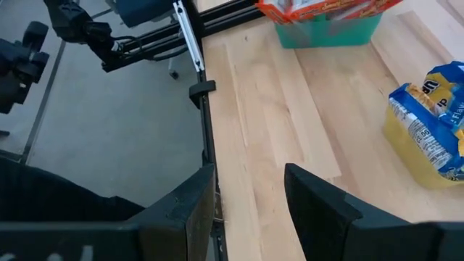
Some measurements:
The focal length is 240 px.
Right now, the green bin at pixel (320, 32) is 42.5 centimeters from the gripper tips.
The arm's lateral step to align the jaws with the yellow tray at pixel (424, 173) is 23.8 centimeters right.
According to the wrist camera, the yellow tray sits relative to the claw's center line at 9.8 centimeters down.
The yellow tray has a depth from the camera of 29.6 centimeters.
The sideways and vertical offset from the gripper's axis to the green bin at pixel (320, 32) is 16.0 centimeters right and 7.7 centimeters up.
